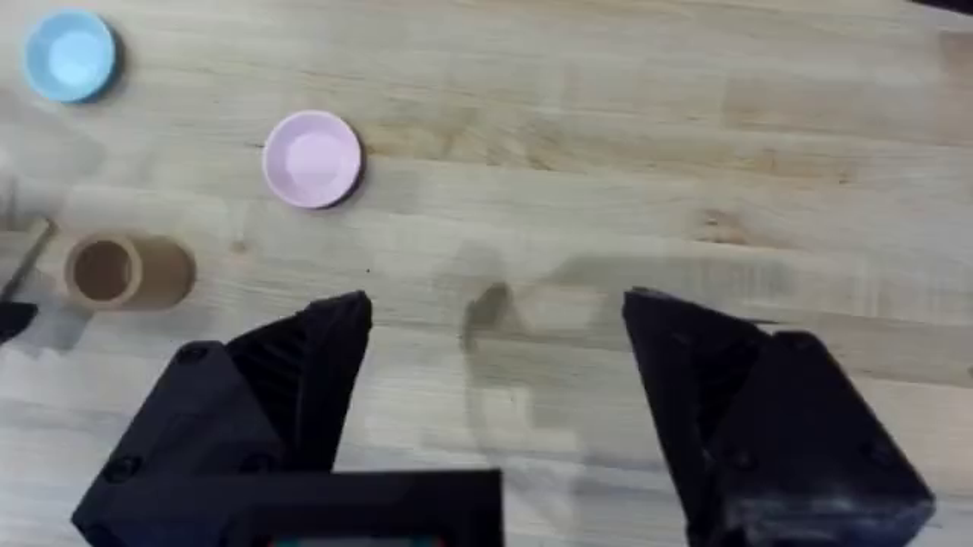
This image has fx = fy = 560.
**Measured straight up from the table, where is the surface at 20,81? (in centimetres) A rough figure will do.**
0cm

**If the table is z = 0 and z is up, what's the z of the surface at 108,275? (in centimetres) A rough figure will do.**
3cm

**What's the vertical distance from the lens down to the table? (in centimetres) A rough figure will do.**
44cm

